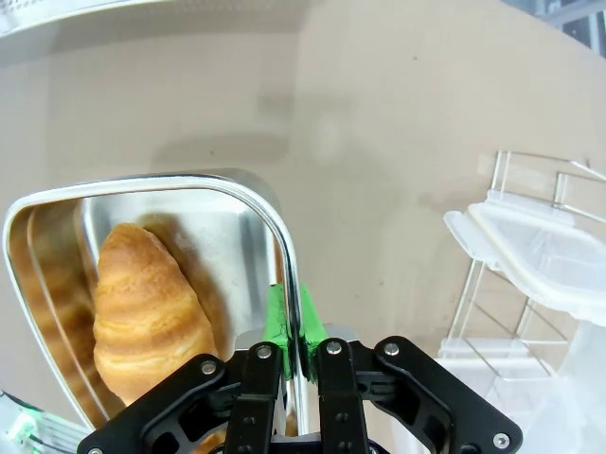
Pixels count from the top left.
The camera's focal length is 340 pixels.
Can you tell if the point at [466, 126] is closer to the camera than the point at [524, 323]?
Yes.
Work out how far the point at [480, 156] is from the point at [485, 74]. No need to be exact.
3 in.
Please give distance of the point at [466, 126] from the point at [524, 323]. No need to be exact.
9 in.
depth of the point at [456, 289] relative to the point at [485, 74], how much more
No need to be exact.
2 in.
What's the depth to the point at [311, 212]? No need to be exact.
12 in.
How far is the point at [493, 255] from the point at [456, 289]? No need to be exact.
5 in.
Work out whether the point at [493, 255] or the point at [480, 156] is the more distant one.
The point at [480, 156].
